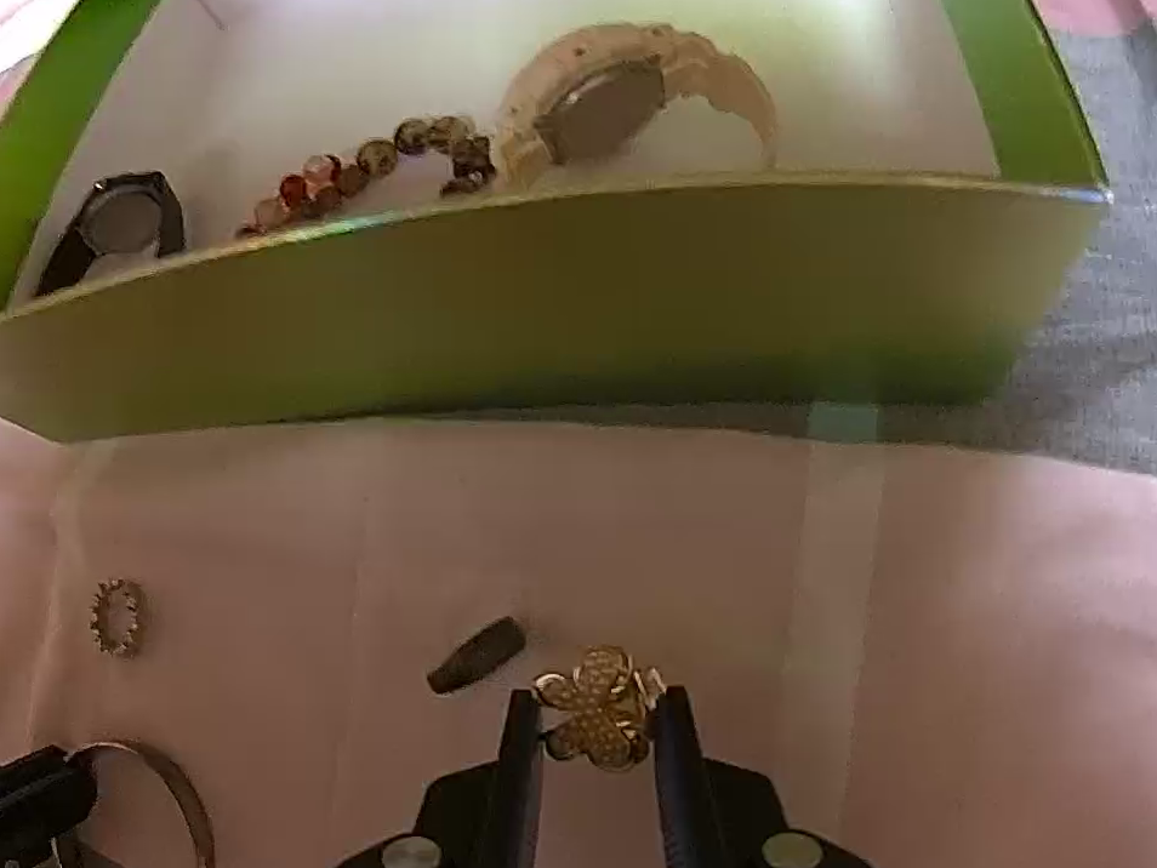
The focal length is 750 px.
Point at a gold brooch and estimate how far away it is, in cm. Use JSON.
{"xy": [605, 698], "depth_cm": 12.2}
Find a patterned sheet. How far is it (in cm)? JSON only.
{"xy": [963, 633], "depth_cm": 13.5}
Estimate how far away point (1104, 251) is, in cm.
14.7
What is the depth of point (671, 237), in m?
0.101
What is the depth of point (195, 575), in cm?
17.3
